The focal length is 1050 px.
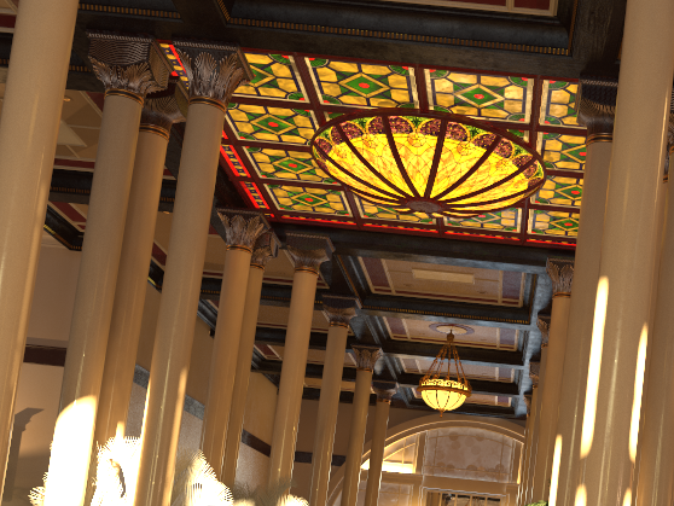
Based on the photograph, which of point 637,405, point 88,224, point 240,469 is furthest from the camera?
point 240,469

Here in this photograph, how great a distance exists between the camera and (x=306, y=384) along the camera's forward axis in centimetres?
3124

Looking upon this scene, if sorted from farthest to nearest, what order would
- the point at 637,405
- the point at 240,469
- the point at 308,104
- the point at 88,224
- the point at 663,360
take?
1. the point at 240,469
2. the point at 308,104
3. the point at 88,224
4. the point at 663,360
5. the point at 637,405

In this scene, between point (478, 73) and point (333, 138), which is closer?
point (478, 73)

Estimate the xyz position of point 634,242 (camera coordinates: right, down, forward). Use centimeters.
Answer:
(184, -9, 655)

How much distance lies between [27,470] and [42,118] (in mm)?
12901

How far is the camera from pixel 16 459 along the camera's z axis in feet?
62.4

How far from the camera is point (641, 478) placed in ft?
31.0

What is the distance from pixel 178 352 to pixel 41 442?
9.69 metres

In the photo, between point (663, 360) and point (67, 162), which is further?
point (67, 162)

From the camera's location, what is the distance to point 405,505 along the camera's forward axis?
30.9 meters

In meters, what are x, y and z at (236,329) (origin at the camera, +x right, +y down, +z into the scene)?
(-1.43, 1.10, 15.45)

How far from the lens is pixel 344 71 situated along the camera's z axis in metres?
11.9

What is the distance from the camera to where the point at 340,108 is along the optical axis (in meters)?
12.7

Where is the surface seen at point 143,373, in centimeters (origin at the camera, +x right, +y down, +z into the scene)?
(-364, 231, 2060)

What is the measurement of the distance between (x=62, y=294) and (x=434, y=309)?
666cm

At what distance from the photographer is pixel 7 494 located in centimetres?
1886

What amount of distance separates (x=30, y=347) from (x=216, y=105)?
9.95m

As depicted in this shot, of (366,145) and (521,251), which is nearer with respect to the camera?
(366,145)

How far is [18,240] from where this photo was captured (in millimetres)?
7159

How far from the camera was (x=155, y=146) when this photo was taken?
12.0 metres

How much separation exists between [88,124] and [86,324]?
15.1 ft

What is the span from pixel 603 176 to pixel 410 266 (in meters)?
8.27
